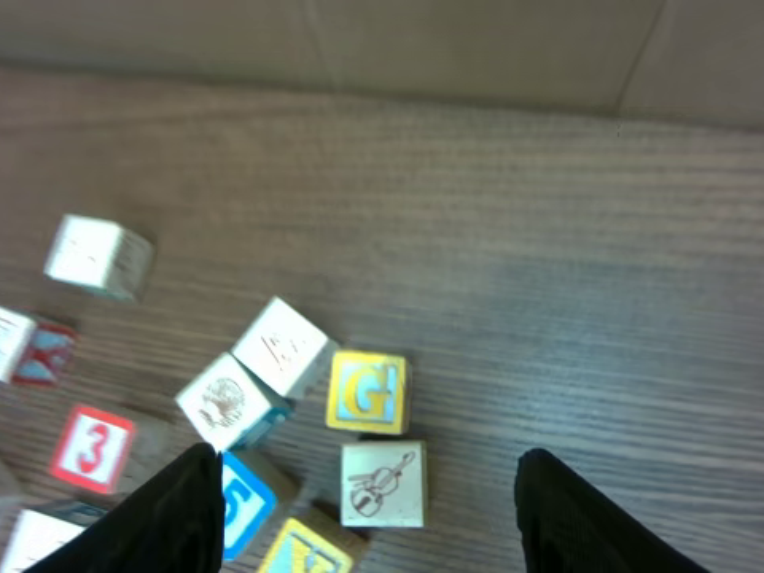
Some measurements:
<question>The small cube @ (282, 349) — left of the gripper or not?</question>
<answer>yes</answer>
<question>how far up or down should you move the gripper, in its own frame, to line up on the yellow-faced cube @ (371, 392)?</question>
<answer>down 5.1 cm</answer>
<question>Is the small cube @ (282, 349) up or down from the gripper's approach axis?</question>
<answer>down</answer>
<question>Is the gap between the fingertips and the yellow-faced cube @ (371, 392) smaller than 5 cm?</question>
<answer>no</answer>
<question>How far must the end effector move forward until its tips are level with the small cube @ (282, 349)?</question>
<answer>around 11.1 cm</answer>
